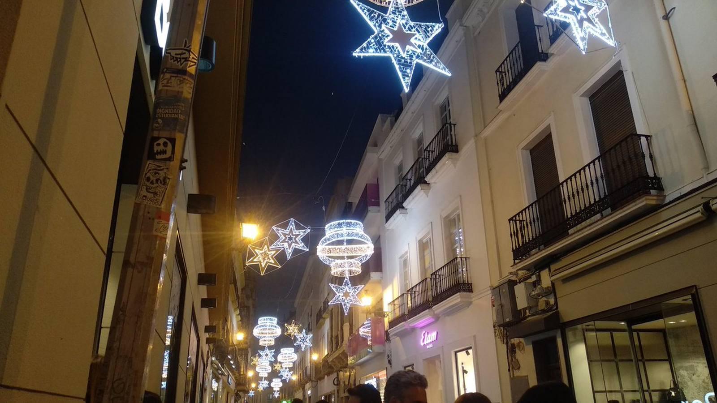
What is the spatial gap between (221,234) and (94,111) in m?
9.57

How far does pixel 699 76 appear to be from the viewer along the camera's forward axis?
7332mm

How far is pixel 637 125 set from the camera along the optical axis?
27.8 ft

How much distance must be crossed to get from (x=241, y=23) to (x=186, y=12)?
4.44m

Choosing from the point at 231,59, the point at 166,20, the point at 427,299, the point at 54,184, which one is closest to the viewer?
the point at 54,184

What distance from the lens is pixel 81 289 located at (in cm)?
245

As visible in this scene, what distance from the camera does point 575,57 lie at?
10.1 meters

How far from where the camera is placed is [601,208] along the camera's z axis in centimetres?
866

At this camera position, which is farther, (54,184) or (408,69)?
(408,69)

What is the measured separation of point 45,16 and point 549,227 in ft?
32.9

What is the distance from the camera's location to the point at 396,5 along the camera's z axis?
891 cm

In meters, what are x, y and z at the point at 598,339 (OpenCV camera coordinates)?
(4.49, 2.57, 9.32)

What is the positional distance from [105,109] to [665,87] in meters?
8.24

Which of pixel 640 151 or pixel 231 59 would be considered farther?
pixel 640 151

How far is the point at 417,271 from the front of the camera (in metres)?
17.8

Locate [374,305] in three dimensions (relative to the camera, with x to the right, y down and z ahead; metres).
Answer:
(0.77, 4.91, 23.62)

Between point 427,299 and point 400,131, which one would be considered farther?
point 400,131

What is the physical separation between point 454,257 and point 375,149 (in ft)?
35.6

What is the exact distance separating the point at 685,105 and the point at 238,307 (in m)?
25.9

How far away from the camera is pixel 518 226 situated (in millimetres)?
11484

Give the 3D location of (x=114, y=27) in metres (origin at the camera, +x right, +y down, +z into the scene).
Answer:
(-1.38, -0.99, 2.84)

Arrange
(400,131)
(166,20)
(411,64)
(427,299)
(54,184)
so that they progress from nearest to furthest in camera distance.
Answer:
(54,184) → (166,20) → (411,64) → (427,299) → (400,131)

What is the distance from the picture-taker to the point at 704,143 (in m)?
7.22
